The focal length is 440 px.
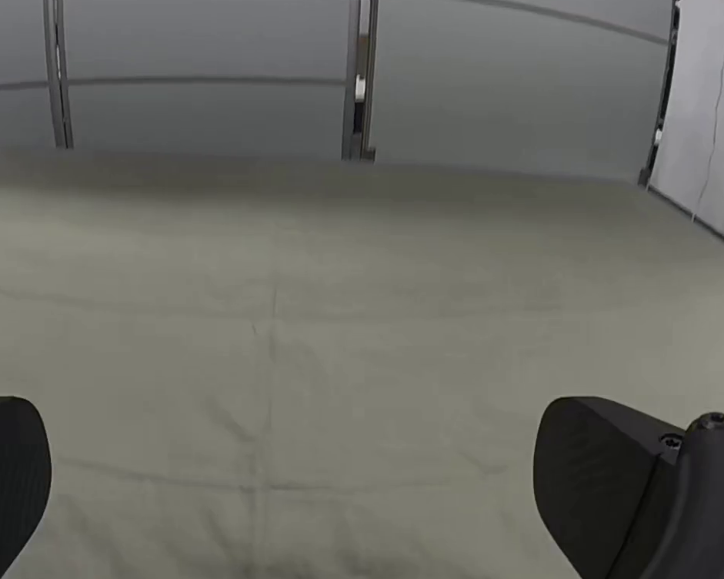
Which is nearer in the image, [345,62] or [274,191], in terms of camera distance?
[274,191]

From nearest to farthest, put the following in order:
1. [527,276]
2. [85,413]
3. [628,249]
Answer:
1. [85,413]
2. [527,276]
3. [628,249]

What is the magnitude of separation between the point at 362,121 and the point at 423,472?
3.817ft

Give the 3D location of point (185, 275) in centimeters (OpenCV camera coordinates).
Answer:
(-22.3, -1.3, 52.5)

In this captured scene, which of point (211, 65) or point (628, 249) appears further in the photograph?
point (211, 65)

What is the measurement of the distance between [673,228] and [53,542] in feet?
3.713

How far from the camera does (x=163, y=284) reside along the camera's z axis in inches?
19.71

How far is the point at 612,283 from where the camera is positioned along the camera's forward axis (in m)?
0.615

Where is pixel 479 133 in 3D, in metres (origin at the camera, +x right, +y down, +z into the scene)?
(0.402, -0.495, 1.357)

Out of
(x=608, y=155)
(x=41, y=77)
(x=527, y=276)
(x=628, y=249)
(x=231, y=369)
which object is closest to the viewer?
(x=231, y=369)

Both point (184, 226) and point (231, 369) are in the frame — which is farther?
point (184, 226)

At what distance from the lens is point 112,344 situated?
0.403 meters

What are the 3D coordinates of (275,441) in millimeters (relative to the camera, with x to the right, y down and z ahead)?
(-68, 130, 354)

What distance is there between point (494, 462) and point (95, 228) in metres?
0.617

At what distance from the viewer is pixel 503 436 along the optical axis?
38.2 centimetres

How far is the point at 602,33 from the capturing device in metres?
1.207

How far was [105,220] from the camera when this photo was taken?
60.7cm

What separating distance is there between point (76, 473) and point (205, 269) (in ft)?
1.030

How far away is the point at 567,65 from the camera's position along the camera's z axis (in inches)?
49.60

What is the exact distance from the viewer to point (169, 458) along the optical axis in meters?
0.320

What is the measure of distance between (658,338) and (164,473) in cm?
58.4

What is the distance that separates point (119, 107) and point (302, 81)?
2.020 ft

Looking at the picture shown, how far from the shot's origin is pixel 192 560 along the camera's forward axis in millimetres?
258
